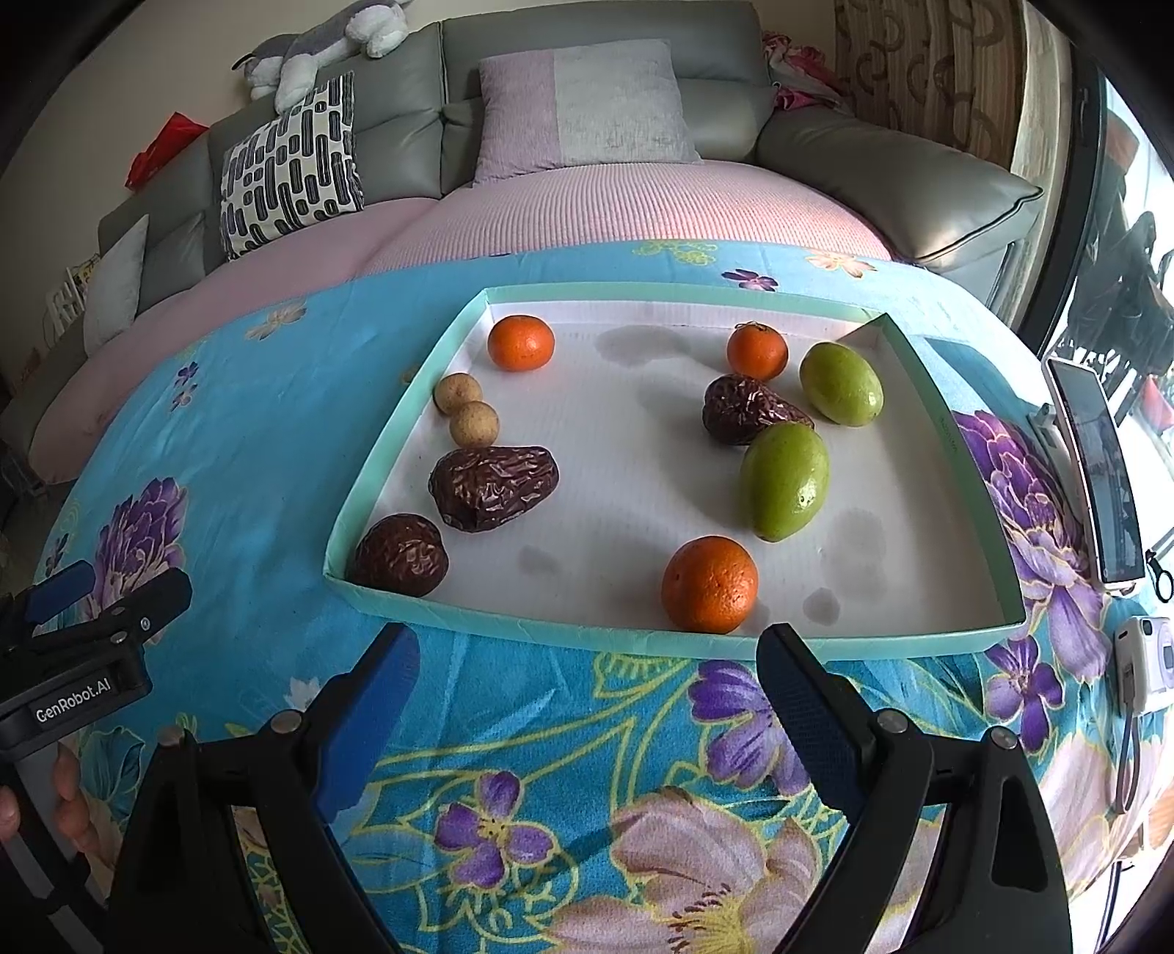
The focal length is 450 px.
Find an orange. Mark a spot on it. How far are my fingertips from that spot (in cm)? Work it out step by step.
Where the fingertips would meet: at (588, 628), depth ≈ 12.9 cm
Orange: at (711, 577), depth ≈ 13.9 cm
Forward = object depth - fingertip depth = 13.9 - 12.9 = 1.0 cm
Right of the fingertips ≈ 3.9 cm
Down from the fingertips ≈ -1.3 cm
Straight-line distance = √(forward² + right² + down²) = √(1.0² + 3.9² + (-1.3)²) = 4.2 cm
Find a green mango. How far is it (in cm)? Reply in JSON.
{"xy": [784, 475], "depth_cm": 16.2}
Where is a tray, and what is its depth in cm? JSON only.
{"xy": [902, 564], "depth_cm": 16.5}
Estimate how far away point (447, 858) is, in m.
0.114
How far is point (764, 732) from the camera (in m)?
0.135
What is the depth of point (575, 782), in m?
0.130
